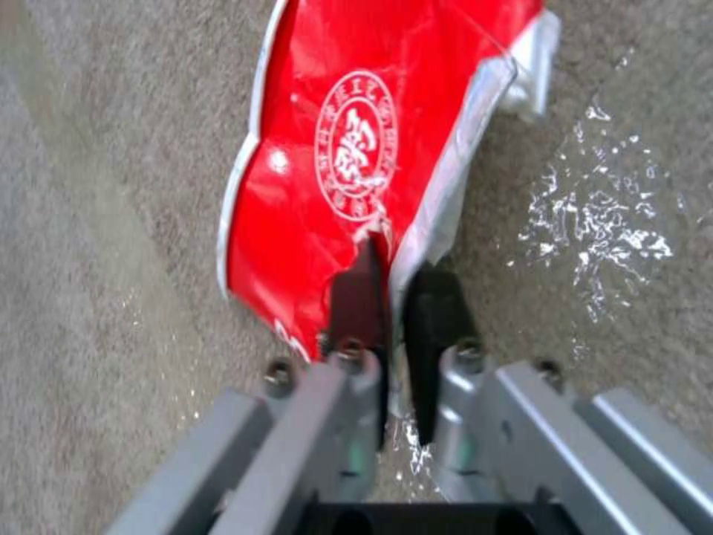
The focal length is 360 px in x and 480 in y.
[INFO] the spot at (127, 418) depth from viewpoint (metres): 0.209
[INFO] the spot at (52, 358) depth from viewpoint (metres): 0.247
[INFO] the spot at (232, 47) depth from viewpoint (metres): 0.177
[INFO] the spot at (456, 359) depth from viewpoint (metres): 0.088
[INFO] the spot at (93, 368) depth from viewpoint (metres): 0.225
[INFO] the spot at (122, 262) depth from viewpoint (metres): 0.213
